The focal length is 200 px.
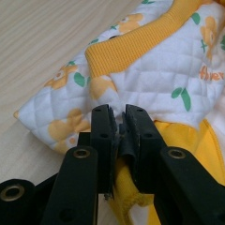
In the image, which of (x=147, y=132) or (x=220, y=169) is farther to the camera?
(x=220, y=169)

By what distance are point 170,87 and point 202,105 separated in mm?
22

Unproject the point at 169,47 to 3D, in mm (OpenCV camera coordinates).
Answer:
(30, -35, 111)

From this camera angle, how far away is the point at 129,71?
10.5cm

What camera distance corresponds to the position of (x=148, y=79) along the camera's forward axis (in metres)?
0.105

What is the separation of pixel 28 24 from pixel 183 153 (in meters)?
0.199

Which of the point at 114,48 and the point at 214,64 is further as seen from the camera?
the point at 214,64

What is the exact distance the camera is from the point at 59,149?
4.72 inches

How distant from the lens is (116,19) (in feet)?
0.713

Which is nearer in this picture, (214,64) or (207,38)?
(207,38)

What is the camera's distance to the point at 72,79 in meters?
0.124

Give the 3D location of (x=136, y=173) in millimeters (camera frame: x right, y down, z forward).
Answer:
(9, 23, 77)

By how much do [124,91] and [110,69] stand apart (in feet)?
0.044

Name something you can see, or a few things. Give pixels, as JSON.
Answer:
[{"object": "yellow ribbed band", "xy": [136, 42]}]

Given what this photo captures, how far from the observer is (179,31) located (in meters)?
0.120

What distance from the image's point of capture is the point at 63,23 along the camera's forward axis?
206mm

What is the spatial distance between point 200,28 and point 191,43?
0.053 ft

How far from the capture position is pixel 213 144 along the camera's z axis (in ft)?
0.473
